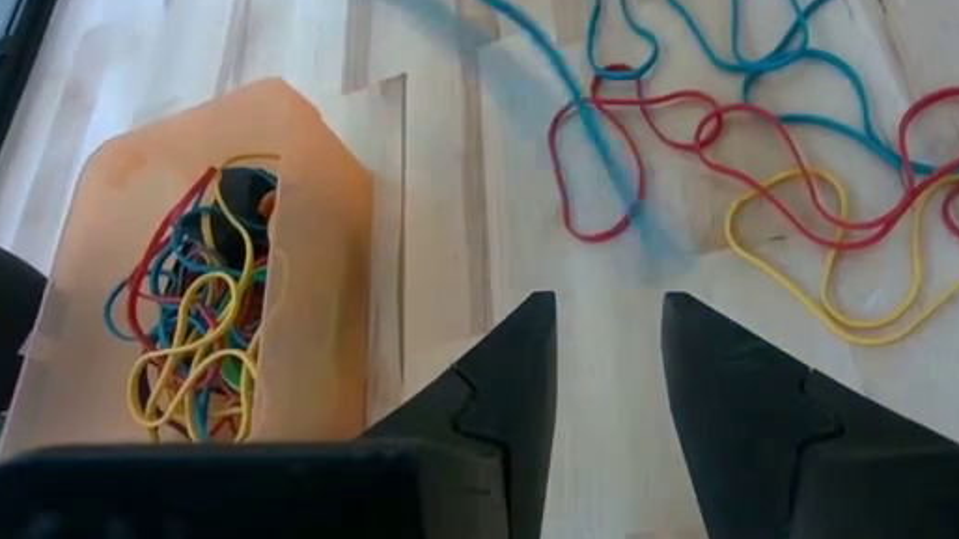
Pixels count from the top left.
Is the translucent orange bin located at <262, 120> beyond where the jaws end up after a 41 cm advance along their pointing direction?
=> no
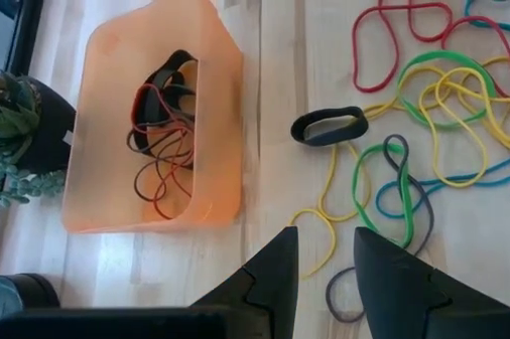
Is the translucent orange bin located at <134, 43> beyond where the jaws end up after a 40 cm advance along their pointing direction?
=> no
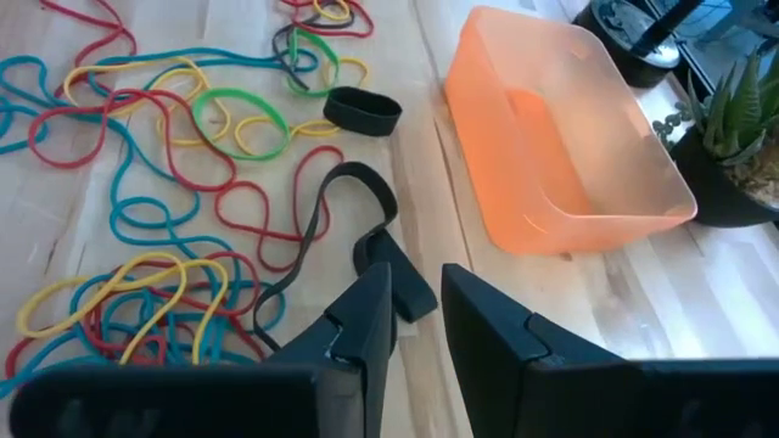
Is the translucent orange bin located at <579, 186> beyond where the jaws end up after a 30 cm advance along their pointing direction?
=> no
